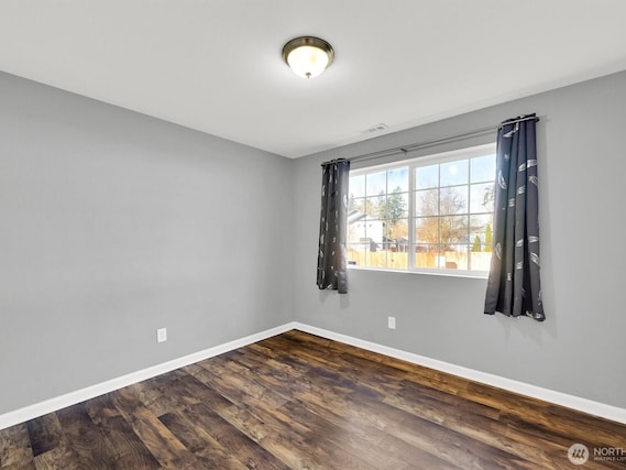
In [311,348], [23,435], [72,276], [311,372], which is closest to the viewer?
[23,435]

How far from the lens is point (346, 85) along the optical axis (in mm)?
2308

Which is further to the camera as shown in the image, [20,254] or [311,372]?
[311,372]

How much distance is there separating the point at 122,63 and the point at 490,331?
11.6ft

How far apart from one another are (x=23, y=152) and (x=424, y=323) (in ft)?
12.0

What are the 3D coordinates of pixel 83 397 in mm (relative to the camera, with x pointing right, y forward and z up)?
(-1852, 2439, -1314)

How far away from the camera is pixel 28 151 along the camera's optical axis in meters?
2.23

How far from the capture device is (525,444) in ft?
6.17

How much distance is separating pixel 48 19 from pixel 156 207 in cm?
158

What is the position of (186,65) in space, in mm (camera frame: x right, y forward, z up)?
(-866, 2065, 1161)

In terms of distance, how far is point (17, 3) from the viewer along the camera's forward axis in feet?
5.01

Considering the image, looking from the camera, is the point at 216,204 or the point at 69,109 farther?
the point at 216,204

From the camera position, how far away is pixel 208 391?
8.50 feet

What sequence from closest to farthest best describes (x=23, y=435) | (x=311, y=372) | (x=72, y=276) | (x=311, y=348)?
(x=23, y=435)
(x=72, y=276)
(x=311, y=372)
(x=311, y=348)

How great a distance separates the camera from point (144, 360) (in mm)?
2822

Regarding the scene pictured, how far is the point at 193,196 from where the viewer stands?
322 cm

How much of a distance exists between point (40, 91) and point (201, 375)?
8.81 ft

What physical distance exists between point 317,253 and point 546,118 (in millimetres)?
2747

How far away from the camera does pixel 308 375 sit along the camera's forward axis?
2862 mm

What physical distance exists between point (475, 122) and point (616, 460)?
2.58 m

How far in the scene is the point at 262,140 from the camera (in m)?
3.60

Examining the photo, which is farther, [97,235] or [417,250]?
[417,250]

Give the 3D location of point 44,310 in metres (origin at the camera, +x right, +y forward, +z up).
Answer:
(-2.03, 2.29, -0.58)
